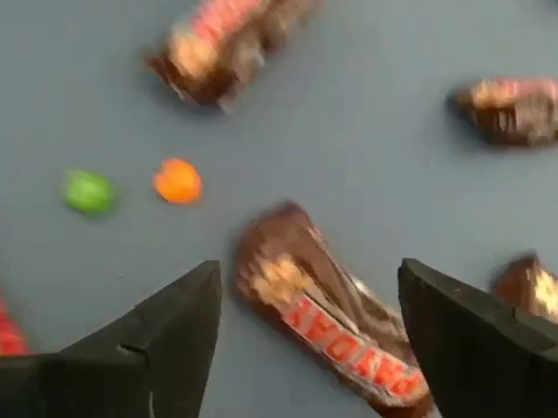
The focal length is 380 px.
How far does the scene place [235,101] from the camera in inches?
6.53

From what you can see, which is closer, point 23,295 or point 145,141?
point 23,295

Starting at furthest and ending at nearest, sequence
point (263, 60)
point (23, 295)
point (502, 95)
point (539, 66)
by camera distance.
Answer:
1. point (539, 66)
2. point (502, 95)
3. point (263, 60)
4. point (23, 295)

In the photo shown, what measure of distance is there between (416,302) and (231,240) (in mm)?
78

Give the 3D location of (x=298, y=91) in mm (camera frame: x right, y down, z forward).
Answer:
(9, -56, 180)

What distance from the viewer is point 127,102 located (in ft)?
0.486

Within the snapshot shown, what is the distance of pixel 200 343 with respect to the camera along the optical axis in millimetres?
82

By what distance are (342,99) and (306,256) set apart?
9.4 centimetres

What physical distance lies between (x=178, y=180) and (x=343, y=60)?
11.1cm

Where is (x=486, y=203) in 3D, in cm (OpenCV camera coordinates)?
(11.2, -0.3, 20.3)

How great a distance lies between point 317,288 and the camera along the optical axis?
5.10 inches

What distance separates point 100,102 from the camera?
0.144 metres

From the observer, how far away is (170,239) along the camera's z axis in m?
0.139

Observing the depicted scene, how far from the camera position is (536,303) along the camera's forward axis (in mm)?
171

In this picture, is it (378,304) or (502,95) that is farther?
(502,95)

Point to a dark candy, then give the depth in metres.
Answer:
(323, 304), 0.130 metres

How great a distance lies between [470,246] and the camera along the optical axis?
0.191 meters

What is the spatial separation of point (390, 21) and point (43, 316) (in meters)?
0.222
